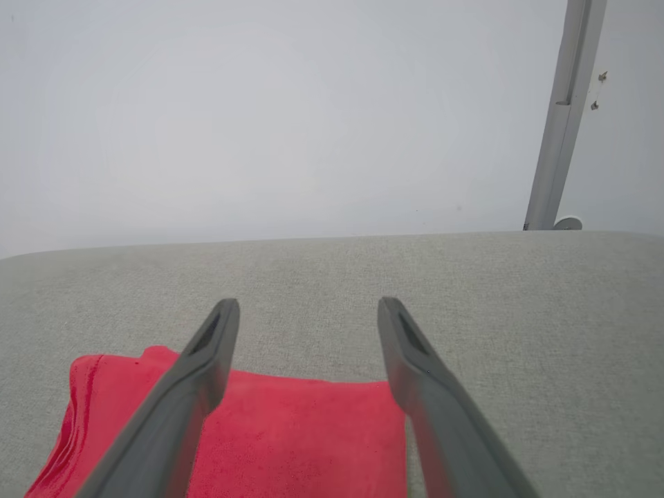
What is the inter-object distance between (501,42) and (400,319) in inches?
20.60

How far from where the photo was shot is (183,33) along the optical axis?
19.41 inches

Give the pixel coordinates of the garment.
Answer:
(272, 442)

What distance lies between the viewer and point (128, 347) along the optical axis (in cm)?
31.2

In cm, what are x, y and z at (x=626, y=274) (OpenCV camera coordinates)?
(27.5, 2.4, 33.7)

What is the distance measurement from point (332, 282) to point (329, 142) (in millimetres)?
302

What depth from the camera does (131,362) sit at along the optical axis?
0.725 ft

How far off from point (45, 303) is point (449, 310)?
473 millimetres

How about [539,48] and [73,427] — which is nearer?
[73,427]

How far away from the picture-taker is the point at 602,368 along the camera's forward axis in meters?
0.253

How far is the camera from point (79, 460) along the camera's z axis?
19.4 cm

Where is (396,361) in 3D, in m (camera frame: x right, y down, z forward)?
(0.017, 0.029, 0.090)

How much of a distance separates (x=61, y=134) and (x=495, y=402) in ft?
2.625

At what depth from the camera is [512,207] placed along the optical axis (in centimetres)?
60.8

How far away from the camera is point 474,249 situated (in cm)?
39.2

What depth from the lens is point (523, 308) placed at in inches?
12.08

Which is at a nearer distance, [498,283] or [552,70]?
[498,283]

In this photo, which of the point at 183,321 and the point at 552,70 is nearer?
the point at 183,321
